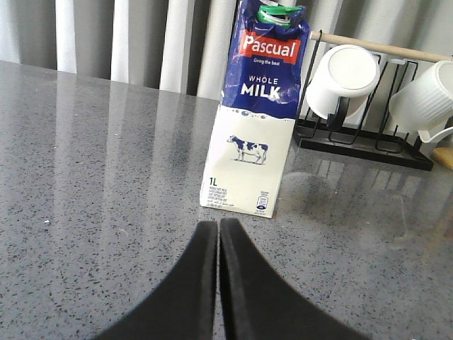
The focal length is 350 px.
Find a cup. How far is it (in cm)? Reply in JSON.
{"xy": [347, 74], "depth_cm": 50.4}
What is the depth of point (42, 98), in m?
0.578
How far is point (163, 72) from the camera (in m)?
0.768
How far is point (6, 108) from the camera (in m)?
0.512
